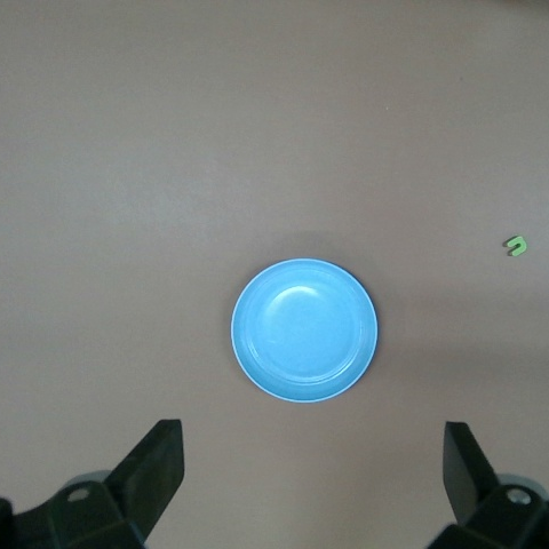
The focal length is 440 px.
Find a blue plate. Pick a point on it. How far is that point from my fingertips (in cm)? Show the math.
Where the fingertips would meet: pixel (313, 446), depth ≈ 16.4 cm
Blue plate: pixel (305, 325), depth ≈ 62.5 cm
Ahead = object depth − fingertip depth = 62.5 − 16.4 = 46.1 cm
Right of the fingertips ≈ -3.9 cm
Down from the fingertips ≈ 0.3 cm
Total distance = √(ahead² + right² + down²) = √(46.1² + (-3.9)² + 0.3²) = 46.3 cm
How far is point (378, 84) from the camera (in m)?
0.608
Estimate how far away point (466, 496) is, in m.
0.124
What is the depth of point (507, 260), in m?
0.631
